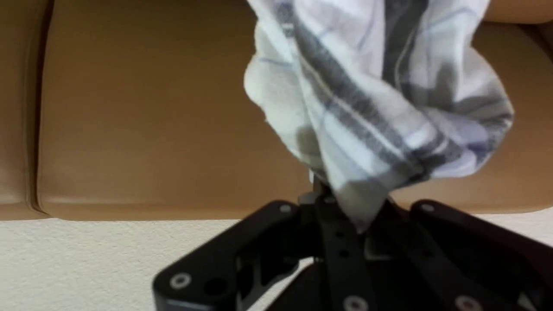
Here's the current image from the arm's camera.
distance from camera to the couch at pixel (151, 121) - 0.59 m
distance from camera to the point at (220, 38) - 0.63 m
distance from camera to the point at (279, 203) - 0.12 m
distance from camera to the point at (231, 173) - 0.59 m
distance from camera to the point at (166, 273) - 0.09 m
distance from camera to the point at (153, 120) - 0.59 m
